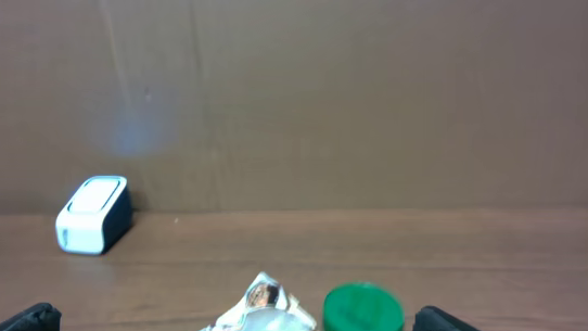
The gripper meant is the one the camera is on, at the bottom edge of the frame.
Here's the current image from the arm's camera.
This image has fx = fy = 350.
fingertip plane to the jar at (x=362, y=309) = 15.7cm
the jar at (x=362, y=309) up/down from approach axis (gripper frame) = down 14.0cm
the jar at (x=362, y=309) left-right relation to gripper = right
